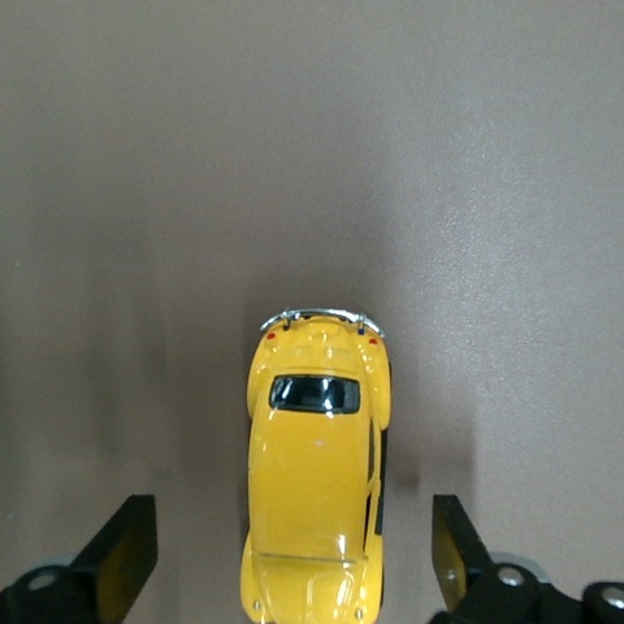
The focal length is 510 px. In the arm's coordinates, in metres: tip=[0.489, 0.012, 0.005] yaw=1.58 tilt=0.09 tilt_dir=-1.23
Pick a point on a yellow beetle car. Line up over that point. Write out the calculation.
Yellow beetle car: pixel (320, 371)
Where the gripper would land: (294, 508)
Error right in the image ≈ 0.010 m
Error up in the image ≈ 0.048 m
Image right, in the arm's axes = (cos(yaw), sin(yaw)) = (cos(1.58), sin(1.58)) = (-0.009, 1.000)
Image up, in the arm's axes = (-sin(yaw), cos(yaw)) = (-1.000, -0.009)
Move = error right × image right + error up × image up = 0.010 × (-0.009, 1.000) + 0.048 × (-1.000, -0.009) = (-0.048, 0.010) m
Target = tip + move = (0.489, 0.012) + (-0.048, 0.010) = (0.441, 0.022) m
Distance to move = √((-0.048)² + 0.010²) = 0.049 m
Already lined up (within 0.02 m)? 0.049 ≥ 0.02, so no
